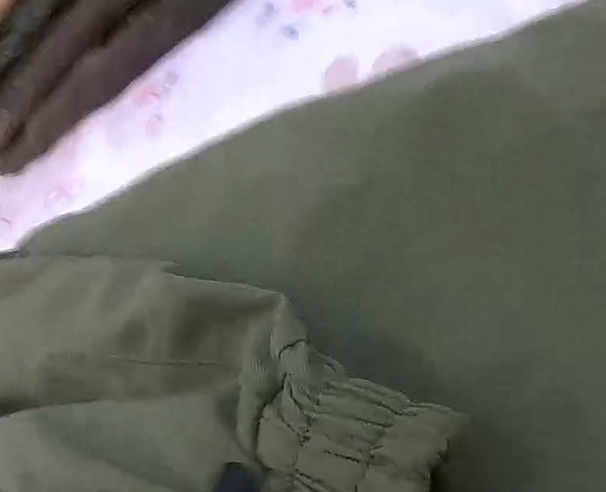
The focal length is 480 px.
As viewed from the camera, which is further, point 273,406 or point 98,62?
point 98,62

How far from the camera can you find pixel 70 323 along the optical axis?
17.5 centimetres

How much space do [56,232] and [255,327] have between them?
0.150 m

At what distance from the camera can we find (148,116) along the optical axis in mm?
209

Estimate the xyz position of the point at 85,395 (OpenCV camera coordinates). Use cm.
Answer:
(-8.4, 5.3, 16.5)

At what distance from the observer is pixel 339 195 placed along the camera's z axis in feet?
0.466

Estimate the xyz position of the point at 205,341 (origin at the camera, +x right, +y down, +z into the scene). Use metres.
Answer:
(-0.030, 0.029, 0.146)

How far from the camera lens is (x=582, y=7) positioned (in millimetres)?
113

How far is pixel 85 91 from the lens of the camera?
22.0 centimetres

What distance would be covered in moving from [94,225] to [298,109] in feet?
0.368

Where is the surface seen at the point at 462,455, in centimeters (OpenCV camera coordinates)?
(4.0, 5.1, 10.8)

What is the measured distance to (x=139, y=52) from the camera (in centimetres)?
20.2

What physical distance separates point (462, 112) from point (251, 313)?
0.083 meters

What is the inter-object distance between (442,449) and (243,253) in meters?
0.090

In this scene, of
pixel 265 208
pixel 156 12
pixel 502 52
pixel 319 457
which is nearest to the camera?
pixel 319 457

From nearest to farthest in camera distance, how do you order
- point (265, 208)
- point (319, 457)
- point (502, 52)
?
point (319, 457) → point (502, 52) → point (265, 208)

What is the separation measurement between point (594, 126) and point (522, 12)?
41mm

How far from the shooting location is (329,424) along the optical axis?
10.5 cm

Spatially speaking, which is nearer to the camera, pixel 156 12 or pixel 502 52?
pixel 502 52

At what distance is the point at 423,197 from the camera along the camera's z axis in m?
0.129

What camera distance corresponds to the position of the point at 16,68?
240mm

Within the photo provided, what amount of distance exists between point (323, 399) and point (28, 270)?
0.539 ft

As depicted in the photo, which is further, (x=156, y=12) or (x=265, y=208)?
(x=156, y=12)
